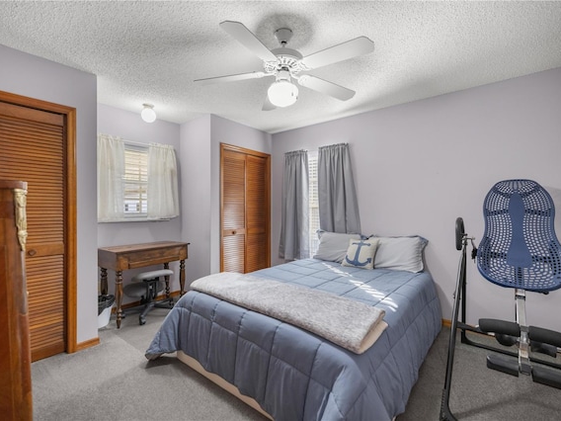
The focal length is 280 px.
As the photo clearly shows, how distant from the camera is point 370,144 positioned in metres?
3.69

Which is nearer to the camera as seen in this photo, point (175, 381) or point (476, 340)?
point (175, 381)

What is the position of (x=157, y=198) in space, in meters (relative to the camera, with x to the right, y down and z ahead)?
(-1.74, -0.17, 3.93)

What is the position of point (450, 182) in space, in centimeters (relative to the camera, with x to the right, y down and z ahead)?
(188, -31, 306)

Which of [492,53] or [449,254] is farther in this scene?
[449,254]

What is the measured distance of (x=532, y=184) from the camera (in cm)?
219

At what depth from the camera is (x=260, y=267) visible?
15.6 feet

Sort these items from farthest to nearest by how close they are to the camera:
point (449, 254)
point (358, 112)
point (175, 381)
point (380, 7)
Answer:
point (358, 112), point (449, 254), point (175, 381), point (380, 7)

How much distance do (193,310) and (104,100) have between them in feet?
9.13

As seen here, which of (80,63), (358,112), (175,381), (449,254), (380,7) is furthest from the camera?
(358,112)

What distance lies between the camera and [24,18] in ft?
6.20

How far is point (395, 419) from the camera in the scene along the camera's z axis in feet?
5.65

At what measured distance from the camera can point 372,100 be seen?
10.8ft

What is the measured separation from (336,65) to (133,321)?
3.51 meters

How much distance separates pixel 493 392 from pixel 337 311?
1353 mm

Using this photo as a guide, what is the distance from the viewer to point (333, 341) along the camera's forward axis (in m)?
1.53

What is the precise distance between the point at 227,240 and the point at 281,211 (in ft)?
3.42

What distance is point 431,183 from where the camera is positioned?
320 centimetres

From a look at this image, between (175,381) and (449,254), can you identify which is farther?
(449,254)

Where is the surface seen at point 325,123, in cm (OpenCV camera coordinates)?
(67, -131, 415)

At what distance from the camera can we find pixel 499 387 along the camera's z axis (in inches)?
80.0

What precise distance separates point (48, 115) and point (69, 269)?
1.39m

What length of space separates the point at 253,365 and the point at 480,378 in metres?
1.79
